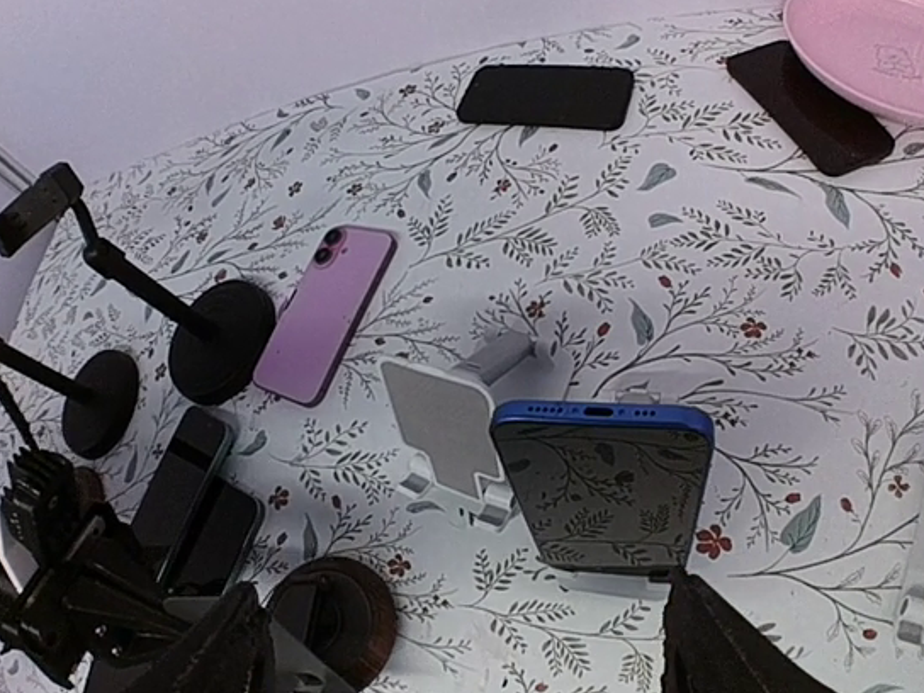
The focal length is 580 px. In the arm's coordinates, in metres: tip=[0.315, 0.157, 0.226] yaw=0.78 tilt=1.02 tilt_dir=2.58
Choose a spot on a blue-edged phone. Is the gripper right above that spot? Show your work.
Blue-edged phone: pixel (605, 476)
Where the gripper would land: (614, 616)
Offset right in the picture ≈ 0.016 m
Offset up in the picture ≈ 0.046 m
Picture right, in the arm's axes = (cos(yaw), sin(yaw)) = (cos(0.78), sin(0.78)) = (0.711, 0.703)
Picture up, in the arm's axes = (-sin(yaw), cos(yaw)) = (-0.703, 0.711)
Move = offset right · picture right + offset up · picture up = 0.016 · (0.711, 0.703) + 0.046 · (-0.703, 0.711) = (-0.021, 0.044) m
Goal = tip + move = (0.315, 0.157) + (-0.021, 0.044) = (0.294, 0.201) m
Length of the move = √((-0.021)² + 0.044²) = 0.049 m
Lined up (within 0.02 m)? 0.049 ≥ 0.02, so no
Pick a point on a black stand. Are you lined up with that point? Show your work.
Black stand: pixel (219, 338)
Where the gripper would land: (614, 616)
Offset right in the picture ≈ -0.283 m
Offset up in the picture ≈ 0.215 m
Picture right, in the arm's axes = (cos(yaw), sin(yaw)) = (cos(0.78), sin(0.78)) = (0.711, 0.703)
Picture up, in the arm's axes = (-sin(yaw), cos(yaw)) = (-0.703, 0.711)
Move = offset right · picture right + offset up · picture up = -0.283 · (0.711, 0.703) + 0.215 · (-0.703, 0.711) = (-0.352, -0.046) m
Goal = tip + move = (0.315, 0.157) + (-0.352, -0.046) = (-0.037, 0.111) m
Length of the move = √((-0.352)² + (-0.046)²) = 0.355 m
Lined up (within 0.02 m)? 0.355 ≥ 0.02, so no
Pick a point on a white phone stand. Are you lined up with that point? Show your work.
White phone stand: pixel (444, 408)
Where the gripper would land: (614, 616)
Offset right in the picture ≈ -0.060 m
Offset up in the picture ≈ 0.100 m
Picture right, in the arm's axes = (cos(yaw), sin(yaw)) = (cos(0.78), sin(0.78)) = (0.711, 0.703)
Picture up, in the arm's axes = (-sin(yaw), cos(yaw)) = (-0.703, 0.711)
Move = offset right · picture right + offset up · picture up = -0.060 · (0.711, 0.703) + 0.100 · (-0.703, 0.711) = (-0.113, 0.029) m
Goal = tip + move = (0.315, 0.157) + (-0.113, 0.029) = (0.202, 0.186) m
Length of the move = √((-0.113)² + 0.029²) = 0.117 m
Lined up (within 0.02 m)? 0.117 ≥ 0.02, so no
